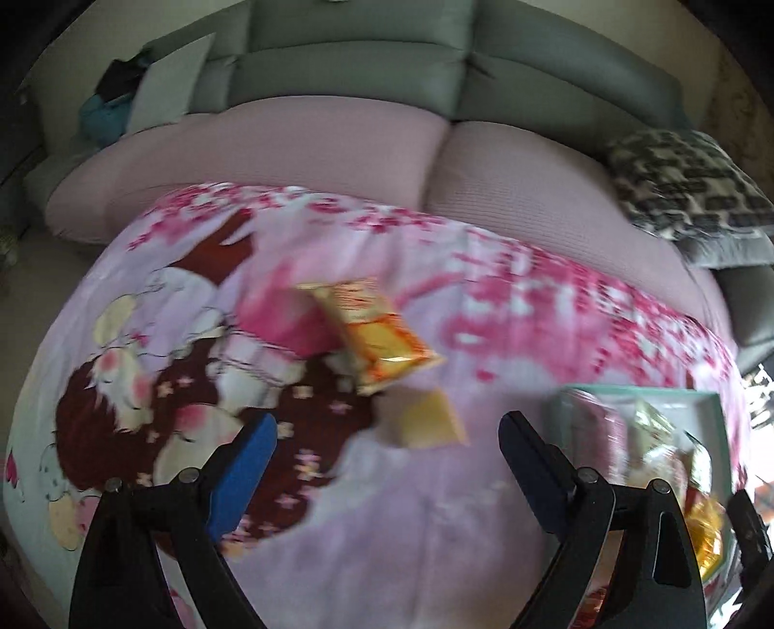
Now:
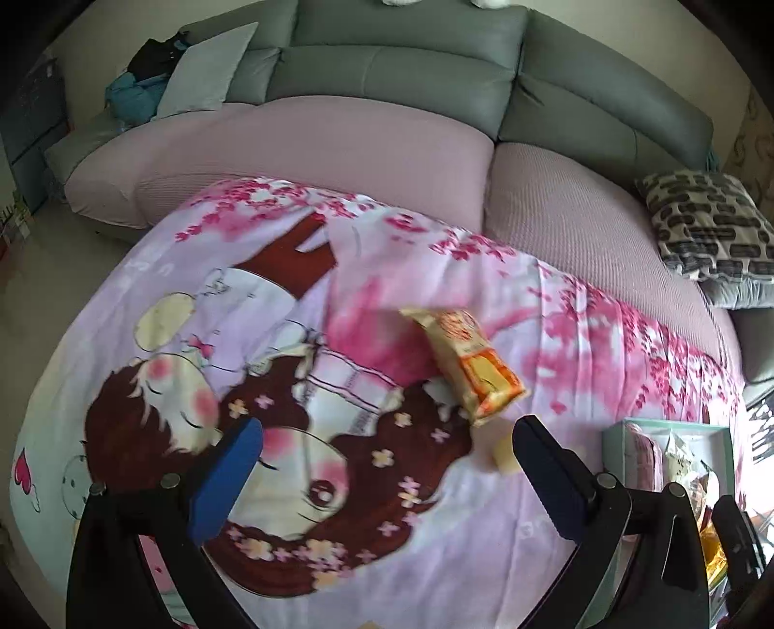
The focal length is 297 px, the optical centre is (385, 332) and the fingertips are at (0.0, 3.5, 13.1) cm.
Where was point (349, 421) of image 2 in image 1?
[254, 395]
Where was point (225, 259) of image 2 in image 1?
[163, 260]
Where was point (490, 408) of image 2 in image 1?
[382, 375]
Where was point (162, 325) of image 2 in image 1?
[112, 323]
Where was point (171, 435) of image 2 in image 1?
[116, 417]
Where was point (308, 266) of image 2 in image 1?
[229, 257]
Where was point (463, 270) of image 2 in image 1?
[380, 243]
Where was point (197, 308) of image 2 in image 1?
[138, 305]
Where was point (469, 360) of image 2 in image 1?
[358, 327]
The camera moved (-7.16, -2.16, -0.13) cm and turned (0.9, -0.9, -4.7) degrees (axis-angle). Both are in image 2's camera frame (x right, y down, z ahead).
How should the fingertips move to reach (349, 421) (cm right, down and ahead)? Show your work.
In image 1: (254, 395)
Lens distortion: too large to triangulate
Depth by eye ~ 20.1 cm
Right of the camera ~ -2.6 cm
Down from the camera ~ 6.3 cm
Offset = (right, down, depth) - fingertips = (-2.6, 6.3, 20.1) - (0.0, 3.5, 13.1) = (-2.6, 2.8, 7.0) cm
Between the fingers? no
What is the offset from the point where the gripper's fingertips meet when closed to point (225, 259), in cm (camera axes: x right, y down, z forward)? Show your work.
In image 1: (163, 260)
Lens distortion: too large to triangulate
Depth by eye ~ 25.9 cm
Right of the camera ~ -16.0 cm
Down from the camera ~ -7.3 cm
Offset = (right, down, depth) - fingertips = (-16.0, -7.3, 25.9) - (0.0, 3.5, 13.1) = (-16.0, -10.8, 12.8) cm
Between the fingers? no
